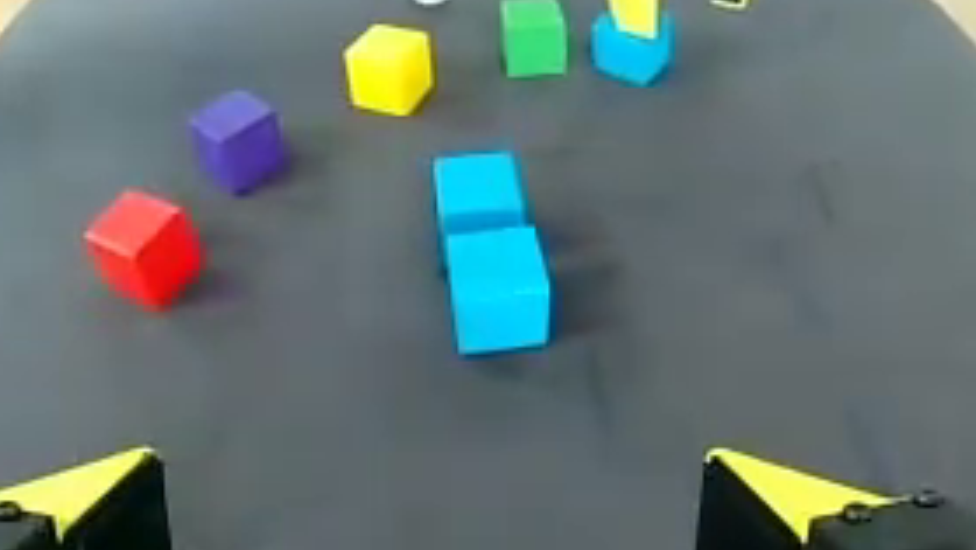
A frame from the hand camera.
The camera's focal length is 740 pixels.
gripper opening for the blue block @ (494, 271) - 30 mm.
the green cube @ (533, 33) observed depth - 359 mm.
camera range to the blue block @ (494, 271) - 236 mm.
